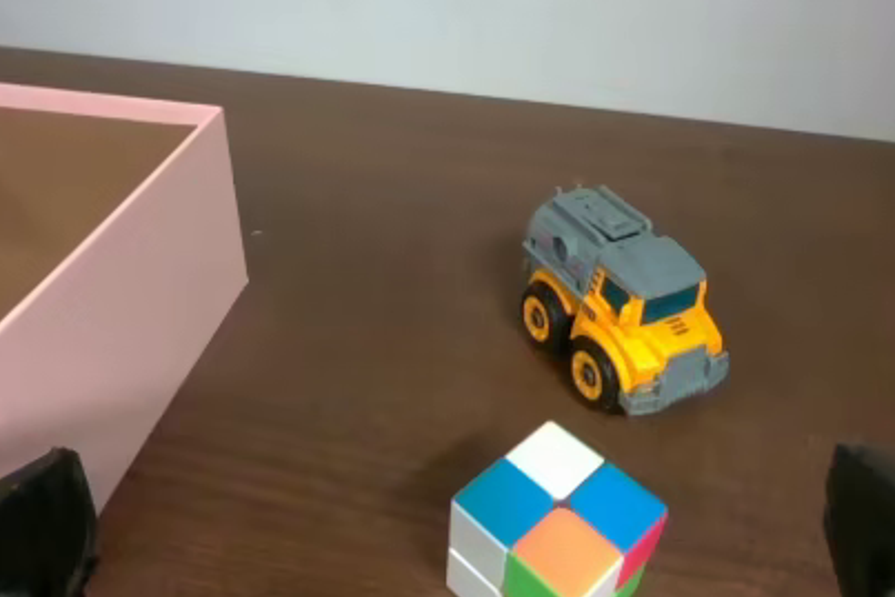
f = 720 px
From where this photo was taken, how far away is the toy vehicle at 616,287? 30.6 cm.
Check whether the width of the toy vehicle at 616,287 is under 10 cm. Yep.
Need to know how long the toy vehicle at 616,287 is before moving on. 10.9 cm.
